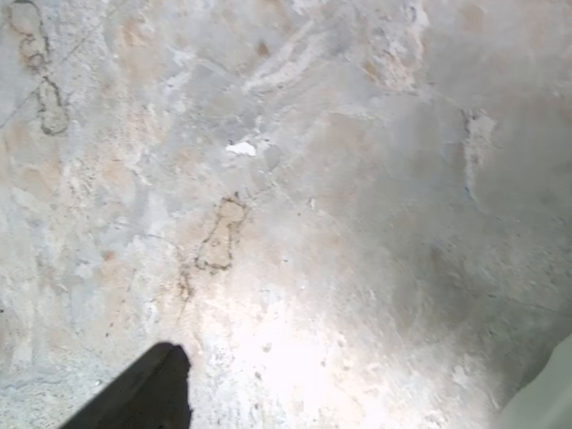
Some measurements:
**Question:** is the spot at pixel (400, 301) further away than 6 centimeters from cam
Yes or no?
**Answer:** Yes

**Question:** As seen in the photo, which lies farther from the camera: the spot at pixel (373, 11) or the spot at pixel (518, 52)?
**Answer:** The spot at pixel (373, 11) is the farther one.

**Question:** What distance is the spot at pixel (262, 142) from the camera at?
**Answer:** Roughly 15.8 centimeters.

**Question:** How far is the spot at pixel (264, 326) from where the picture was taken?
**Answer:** 15.5 centimeters.

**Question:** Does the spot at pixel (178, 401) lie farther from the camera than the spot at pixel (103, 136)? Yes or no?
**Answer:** No

